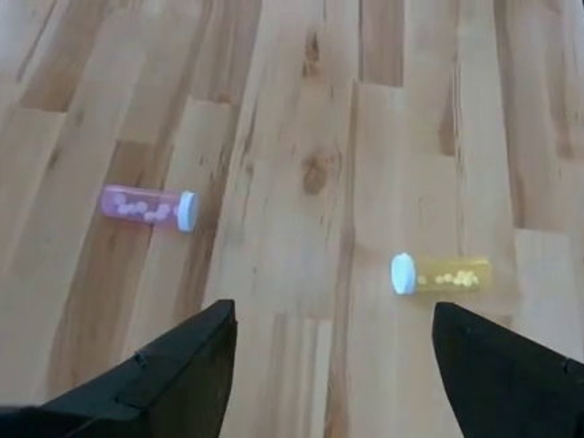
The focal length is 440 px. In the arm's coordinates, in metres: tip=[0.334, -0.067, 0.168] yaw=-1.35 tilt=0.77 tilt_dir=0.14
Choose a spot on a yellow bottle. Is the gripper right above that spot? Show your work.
Yellow bottle: at (423, 275)
Going straight down, the gripper lands at: (298, 395)
Error right in the image ≈ 0.085 m
Error up in the image ≈ 0.078 m
Image right, in the arm's axes = (cos(yaw), sin(yaw)) = (cos(-1.35), sin(-1.35)) = (0.219, -0.976)
Image up, in the arm's axes = (-sin(yaw), cos(yaw)) = (0.976, 0.219)
Move = error right × image right + error up × image up = 0.085 × (0.219, -0.976) + 0.078 × (0.976, 0.219) = (0.095, -0.066) m
Target = tip + move = (0.334, -0.067) + (0.095, -0.066) = (0.429, -0.133) m
Length of the move = √(0.095² + (-0.066)²) = 0.116 m
Lined up (within 0.02 m)? 0.116 ≥ 0.02, so no
